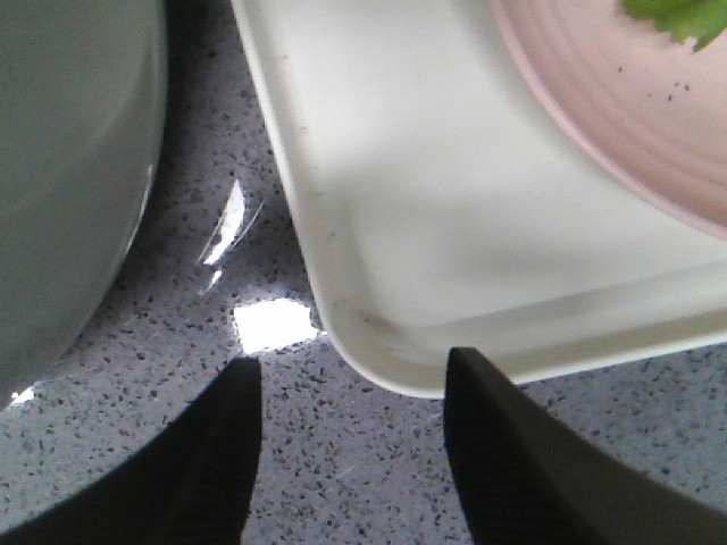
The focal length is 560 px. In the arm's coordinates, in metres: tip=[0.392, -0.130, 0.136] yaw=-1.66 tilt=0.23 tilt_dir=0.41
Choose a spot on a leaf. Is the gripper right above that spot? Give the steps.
Leaf: at (700, 19)
Where the gripper would land: (368, 314)
Gap right in the picture: about 0.079 m
Gap up in the picture: about 0.082 m
Picture right, in the arm's axes = (cos(yaw), sin(yaw)) = (cos(-1.66), sin(-1.66)) = (-0.089, -0.996)
Picture up, in the arm's axes = (-sin(yaw), cos(yaw)) = (0.996, -0.089)
Move = gap right * picture right + gap up * picture up = 0.079 * (-0.089, -0.996) + 0.082 * (0.996, -0.089) = (0.075, -0.086) m
Target = tip + move = (0.392, -0.130) + (0.075, -0.086) = (0.467, -0.216) m
Length of the move = sqrt(0.075^2 + (-0.086)^2) = 0.114 m
Lined up (within 0.02 m)? 0.114 >= 0.02, so no
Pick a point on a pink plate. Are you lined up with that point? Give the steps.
Pink plate: at (640, 101)
Where the gripper would land: (368, 314)
Gap right in the picture: about 0.075 m
Gap up in the picture: about 0.065 m
Picture right, in the arm's axes = (cos(yaw), sin(yaw)) = (cos(-1.66), sin(-1.66)) = (-0.089, -0.996)
Picture up, in the arm's axes = (-sin(yaw), cos(yaw)) = (0.996, -0.089)
Move = gap right * picture right + gap up * picture up = 0.075 * (-0.089, -0.996) + 0.065 * (0.996, -0.089) = (0.058, -0.080) m
Target = tip + move = (0.392, -0.130) + (0.058, -0.080) = (0.450, -0.210) m
Length of the move = sqrt(0.058^2 + (-0.080)^2) = 0.099 m
Lined up (within 0.02 m)? 0.099 >= 0.02, so no
